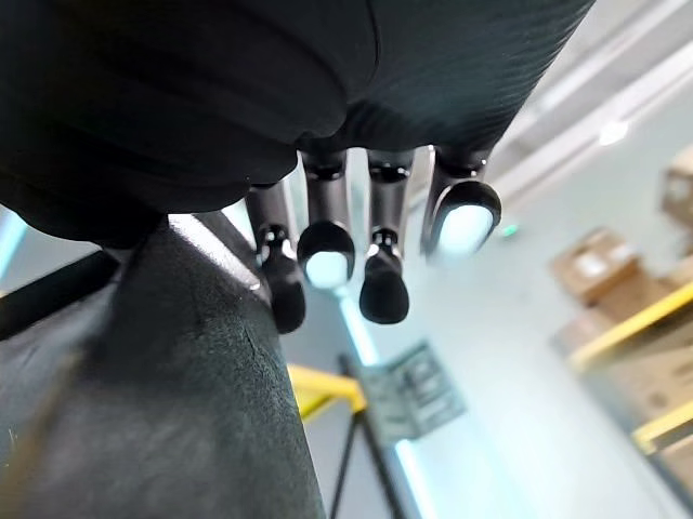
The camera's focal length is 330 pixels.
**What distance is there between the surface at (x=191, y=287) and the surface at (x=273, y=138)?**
approx 3.6 cm

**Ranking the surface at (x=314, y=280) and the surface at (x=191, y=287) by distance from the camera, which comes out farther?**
The surface at (x=314, y=280), by depth.

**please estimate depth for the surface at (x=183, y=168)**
About 6.1 cm from the camera.

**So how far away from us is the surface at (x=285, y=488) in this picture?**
The depth is 5.9 cm.

